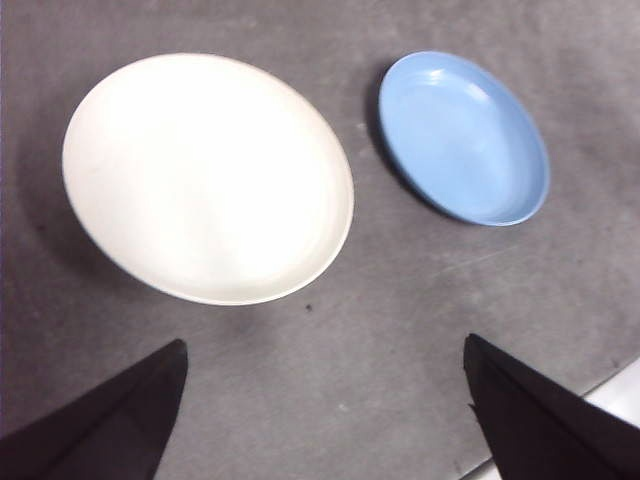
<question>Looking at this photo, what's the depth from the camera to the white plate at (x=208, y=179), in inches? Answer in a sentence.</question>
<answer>The white plate at (x=208, y=179) sits 13.5 in from the camera.</answer>
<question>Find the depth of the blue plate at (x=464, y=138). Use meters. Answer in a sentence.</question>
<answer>Measured from the camera, the blue plate at (x=464, y=138) is 0.477 m away.</answer>
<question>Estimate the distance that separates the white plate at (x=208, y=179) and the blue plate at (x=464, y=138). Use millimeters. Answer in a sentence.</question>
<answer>Between the white plate at (x=208, y=179) and the blue plate at (x=464, y=138), the distance is 276 mm.</answer>
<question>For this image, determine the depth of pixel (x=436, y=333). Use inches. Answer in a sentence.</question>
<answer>The depth of pixel (x=436, y=333) is 14.7 in.</answer>
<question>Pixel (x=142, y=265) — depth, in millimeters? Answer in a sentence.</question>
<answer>The camera is separated from pixel (x=142, y=265) by 286 mm.</answer>
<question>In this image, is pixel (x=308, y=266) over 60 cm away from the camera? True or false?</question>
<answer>False.</answer>
